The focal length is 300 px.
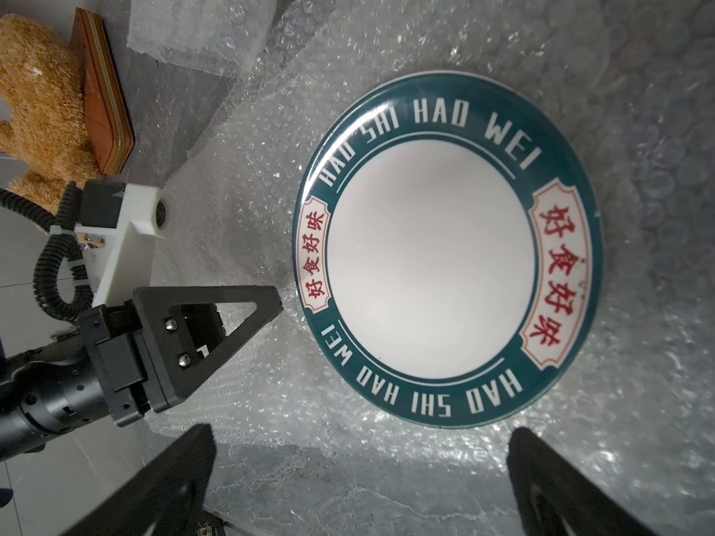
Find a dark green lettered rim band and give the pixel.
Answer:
(448,260)

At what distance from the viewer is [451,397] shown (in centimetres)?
17.6

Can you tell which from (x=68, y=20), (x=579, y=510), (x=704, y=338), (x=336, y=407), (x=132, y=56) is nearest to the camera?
(x=579, y=510)

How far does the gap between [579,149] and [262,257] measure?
0.240m

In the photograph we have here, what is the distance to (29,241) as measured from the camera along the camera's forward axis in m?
0.667

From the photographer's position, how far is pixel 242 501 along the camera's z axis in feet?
1.234

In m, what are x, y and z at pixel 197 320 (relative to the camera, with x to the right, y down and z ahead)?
(-0.099, 0.030, 0.190)

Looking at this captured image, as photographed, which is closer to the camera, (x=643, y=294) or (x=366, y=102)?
(x=643, y=294)

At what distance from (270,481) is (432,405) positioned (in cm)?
24.6

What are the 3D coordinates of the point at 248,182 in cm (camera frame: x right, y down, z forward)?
(-9.9, -7.3, 27.8)

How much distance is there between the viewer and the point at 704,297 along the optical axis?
4.39 inches

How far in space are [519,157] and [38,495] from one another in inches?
36.18

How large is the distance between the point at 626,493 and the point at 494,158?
0.159 m

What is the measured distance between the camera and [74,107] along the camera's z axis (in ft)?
1.446

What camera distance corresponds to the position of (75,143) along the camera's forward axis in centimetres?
46.6

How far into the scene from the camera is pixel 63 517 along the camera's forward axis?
597 mm

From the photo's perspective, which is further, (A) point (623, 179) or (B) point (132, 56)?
(B) point (132, 56)

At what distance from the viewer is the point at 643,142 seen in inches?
4.58
